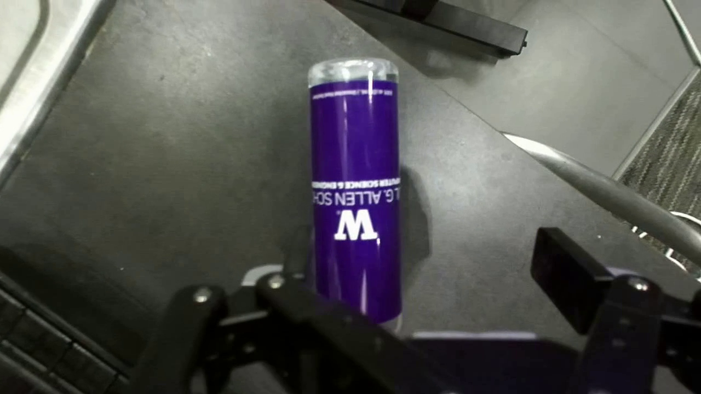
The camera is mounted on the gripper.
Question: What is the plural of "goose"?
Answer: Geese

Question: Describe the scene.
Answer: A purple cylindrical container with white lettering and a clear end sits on a dark grey surface. Black gripper parts reach in from the bottom of the view. A curved metal bar and some patterned flooring can be seen on the right.

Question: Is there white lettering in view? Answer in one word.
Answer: Yes

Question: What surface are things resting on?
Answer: A dark grey countertop or tabletop

Question: camera to the purple bottle located at [356, 192] distance pls
Measure in cm. Tell me briefly.
Answer: That's 18.8 centimetres.

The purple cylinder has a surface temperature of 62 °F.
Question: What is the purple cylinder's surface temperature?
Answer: The purple cylinder's surface temperature is 62 °F.

